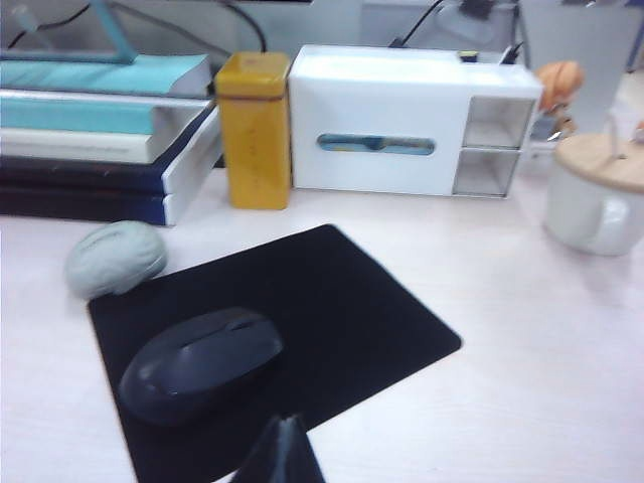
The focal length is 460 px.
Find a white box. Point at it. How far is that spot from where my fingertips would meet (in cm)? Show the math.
Where the fingertips would meet: pixel (285, 418), depth ≈ 9.6 cm
White box: pixel (385, 120), depth ≈ 45.0 cm
Ahead = object depth - fingertip depth = 45.0 - 9.6 = 35.4 cm
Right of the fingertips ≈ 6.6 cm
Down from the fingertips ≈ -15.5 cm
Total distance = √(ahead² + right² + down²) = √(35.4² + 6.6² + (-15.5)²) = 39.2 cm
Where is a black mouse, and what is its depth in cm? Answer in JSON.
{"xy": [188, 369], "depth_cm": 26.3}
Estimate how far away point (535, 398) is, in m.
0.290
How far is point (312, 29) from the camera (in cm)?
58.4
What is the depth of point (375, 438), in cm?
26.5
